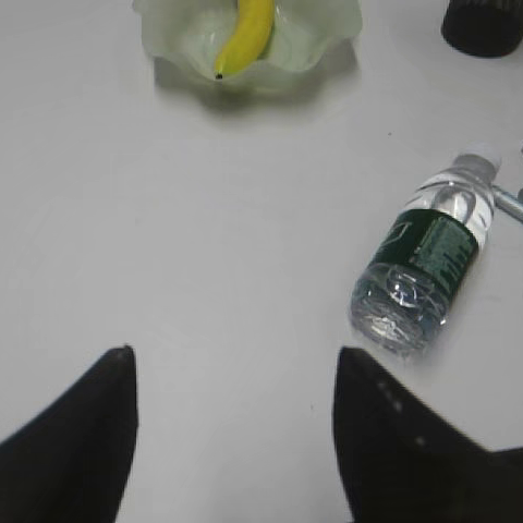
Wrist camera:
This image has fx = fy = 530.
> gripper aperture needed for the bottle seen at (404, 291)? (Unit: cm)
5.5 cm
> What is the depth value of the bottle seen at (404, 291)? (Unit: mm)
334 mm
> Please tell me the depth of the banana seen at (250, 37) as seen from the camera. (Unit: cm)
51.7 cm
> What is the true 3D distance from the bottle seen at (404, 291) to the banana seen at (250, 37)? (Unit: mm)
304 mm
